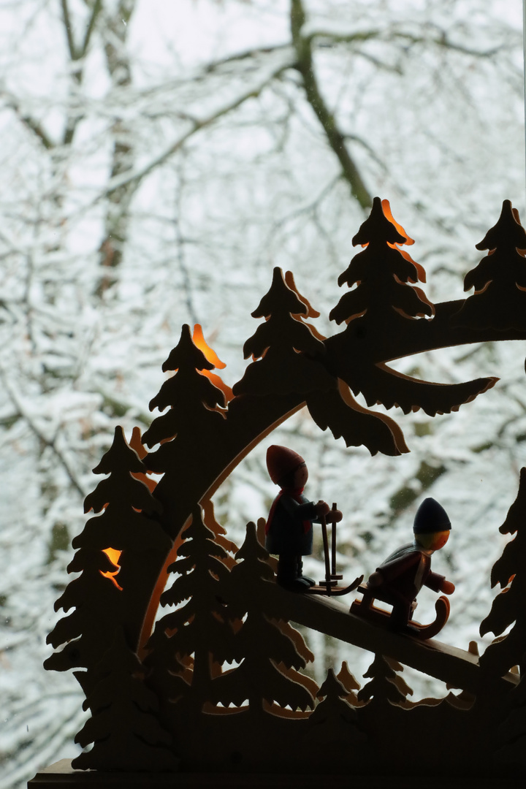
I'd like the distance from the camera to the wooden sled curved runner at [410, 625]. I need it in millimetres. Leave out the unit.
481
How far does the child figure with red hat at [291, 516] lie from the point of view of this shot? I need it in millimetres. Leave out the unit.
488
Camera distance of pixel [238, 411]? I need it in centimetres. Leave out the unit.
48.8
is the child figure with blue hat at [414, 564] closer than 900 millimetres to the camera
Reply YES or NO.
YES
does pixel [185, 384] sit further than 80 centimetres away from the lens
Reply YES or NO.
NO
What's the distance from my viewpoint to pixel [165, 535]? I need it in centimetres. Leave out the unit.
48.8
